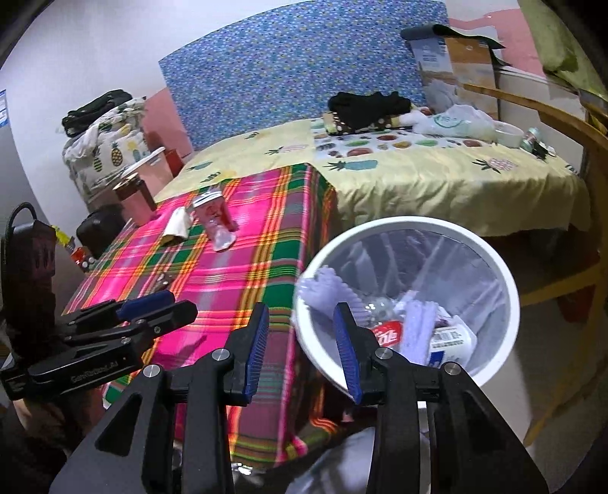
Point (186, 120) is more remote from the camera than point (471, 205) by 853 millimetres.
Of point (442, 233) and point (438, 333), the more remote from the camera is point (442, 233).
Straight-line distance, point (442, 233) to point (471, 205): 379 millimetres.
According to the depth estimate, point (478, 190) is 472 millimetres from the camera.
